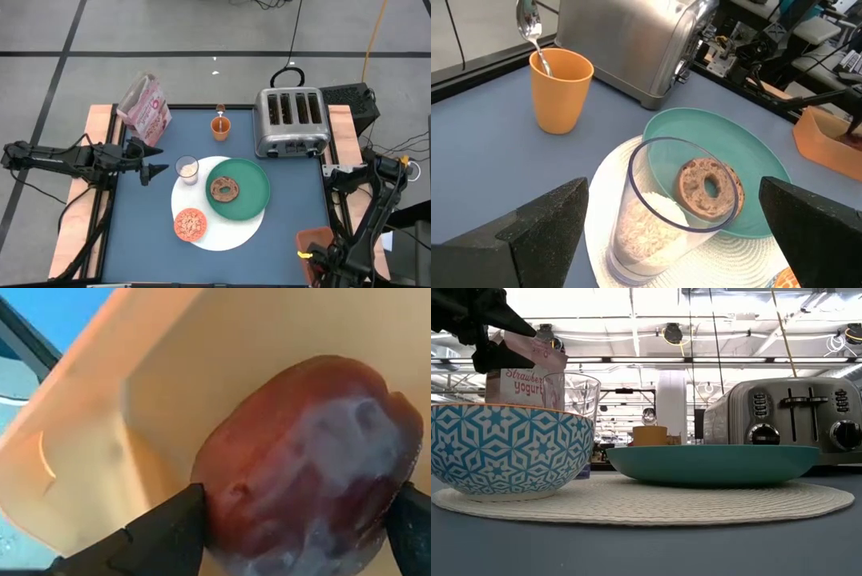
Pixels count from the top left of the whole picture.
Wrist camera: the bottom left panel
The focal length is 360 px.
How far does the dark red food @ (308,471) sit to either side of the jaws (cm)?
right by 0.2
How far does the orange bin @ (179,332) sit to either side of the jaws (cm)?
left by 4.2
How much farther forward along the approach axis is the orange bin @ (179,332) than the fingertips (cm)? Number only.
5.2
